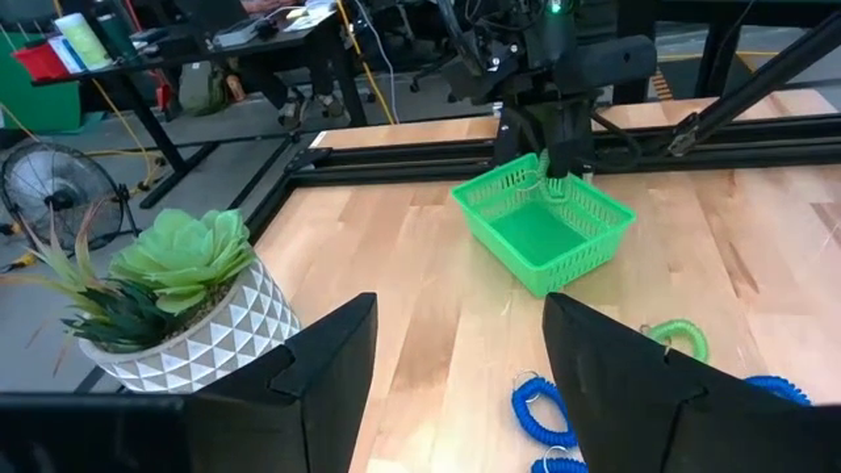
Input: how much do i slide the jaws over and up or down so they're lined up on the white patterned plant pot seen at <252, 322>
Answer in a sentence.
Output: Relative to where the gripper currently aims, the white patterned plant pot lies 14 cm left and 11 cm down.
Input: Relative to the gripper, how far over to the left or right is the green tray seen at <549, 229>? Answer in a sentence.
Output: I need to move sideways to line up with the green tray seen at <549, 229>, and the move is 13 cm right.
